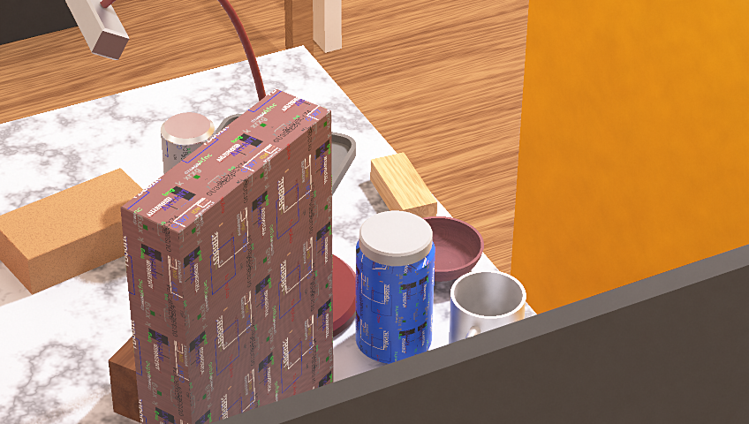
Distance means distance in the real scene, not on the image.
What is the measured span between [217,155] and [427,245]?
0.28m

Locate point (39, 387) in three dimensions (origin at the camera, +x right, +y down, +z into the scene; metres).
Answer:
(-0.310, 0.162, 1.726)

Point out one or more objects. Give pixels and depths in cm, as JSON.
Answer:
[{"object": "jar", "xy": [394, 286], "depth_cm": 169.0}]

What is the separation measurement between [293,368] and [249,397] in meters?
0.07

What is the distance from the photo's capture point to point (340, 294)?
180.7cm

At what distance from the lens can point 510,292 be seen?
5.698ft

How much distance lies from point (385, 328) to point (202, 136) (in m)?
0.27

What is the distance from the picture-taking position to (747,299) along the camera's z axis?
137.7 centimetres

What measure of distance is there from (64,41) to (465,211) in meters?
0.97

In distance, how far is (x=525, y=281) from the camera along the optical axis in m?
2.56

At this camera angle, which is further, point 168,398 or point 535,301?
point 535,301

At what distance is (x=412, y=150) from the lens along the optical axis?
3.50 meters

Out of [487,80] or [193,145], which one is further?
[487,80]

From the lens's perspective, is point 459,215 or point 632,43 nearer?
point 632,43

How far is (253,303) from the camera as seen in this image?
153.4 cm

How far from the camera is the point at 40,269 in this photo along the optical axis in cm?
181.9

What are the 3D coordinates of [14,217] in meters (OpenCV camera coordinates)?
(-0.357, 0.006, 1.855)

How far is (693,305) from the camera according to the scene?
1.35 metres
